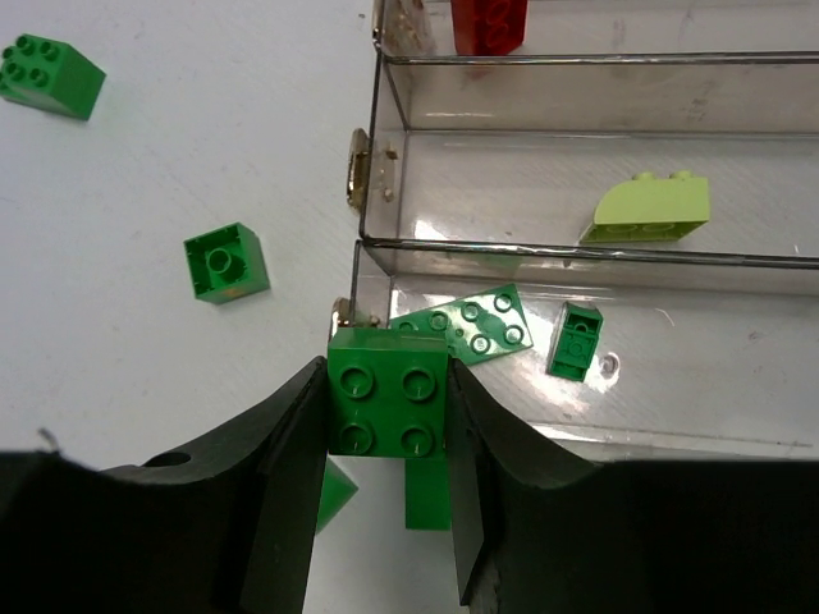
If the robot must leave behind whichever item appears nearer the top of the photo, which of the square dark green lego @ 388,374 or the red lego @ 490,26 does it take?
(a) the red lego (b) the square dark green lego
b
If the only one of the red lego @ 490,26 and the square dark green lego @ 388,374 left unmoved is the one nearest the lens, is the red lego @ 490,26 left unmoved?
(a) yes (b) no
b
